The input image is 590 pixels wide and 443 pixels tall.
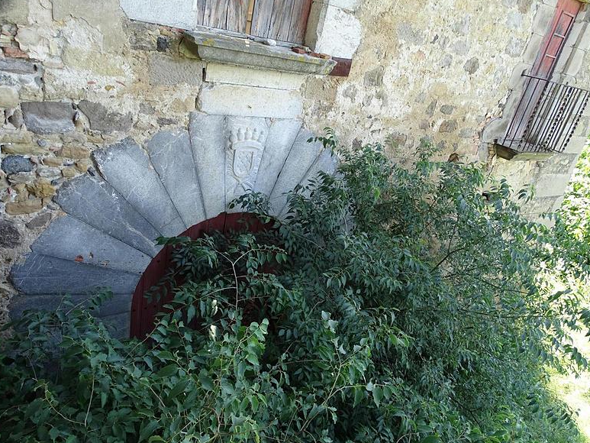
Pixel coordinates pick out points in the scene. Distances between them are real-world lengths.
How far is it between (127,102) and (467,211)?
2160 mm

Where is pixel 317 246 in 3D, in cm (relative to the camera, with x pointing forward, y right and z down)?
(274, 14, 15)

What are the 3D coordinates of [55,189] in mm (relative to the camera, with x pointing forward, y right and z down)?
(2140, -1144, -155)

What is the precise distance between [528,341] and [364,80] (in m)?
1.97

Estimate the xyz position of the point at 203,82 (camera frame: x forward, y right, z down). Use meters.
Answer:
(2.39, -0.49, -0.74)

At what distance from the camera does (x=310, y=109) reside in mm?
2883

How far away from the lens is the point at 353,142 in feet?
10.5

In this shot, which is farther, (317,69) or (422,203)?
(422,203)

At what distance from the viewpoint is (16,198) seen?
206 cm

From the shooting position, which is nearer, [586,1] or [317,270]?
[317,270]

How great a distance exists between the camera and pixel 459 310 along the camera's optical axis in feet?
9.62

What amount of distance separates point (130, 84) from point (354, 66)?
4.78ft

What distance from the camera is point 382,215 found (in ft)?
10.4

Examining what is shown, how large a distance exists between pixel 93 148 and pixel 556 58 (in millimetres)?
4462

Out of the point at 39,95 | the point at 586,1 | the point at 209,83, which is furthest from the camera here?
the point at 586,1

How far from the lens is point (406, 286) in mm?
2637

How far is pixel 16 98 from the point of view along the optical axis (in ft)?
6.32

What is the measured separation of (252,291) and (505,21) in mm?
3049

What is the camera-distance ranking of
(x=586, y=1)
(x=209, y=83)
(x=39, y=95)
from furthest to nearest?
(x=586, y=1) → (x=209, y=83) → (x=39, y=95)

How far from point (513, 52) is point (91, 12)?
11.1 feet

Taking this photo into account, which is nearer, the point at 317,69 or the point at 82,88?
the point at 82,88

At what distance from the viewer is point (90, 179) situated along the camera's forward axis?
7.26 ft

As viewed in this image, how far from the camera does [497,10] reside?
3544 mm
